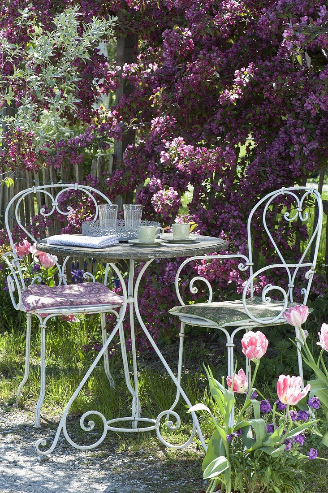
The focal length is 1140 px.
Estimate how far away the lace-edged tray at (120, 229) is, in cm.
513.2
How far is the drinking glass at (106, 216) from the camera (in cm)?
517.1
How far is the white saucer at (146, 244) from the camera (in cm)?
481.5
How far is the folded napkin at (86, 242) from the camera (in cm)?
482.9
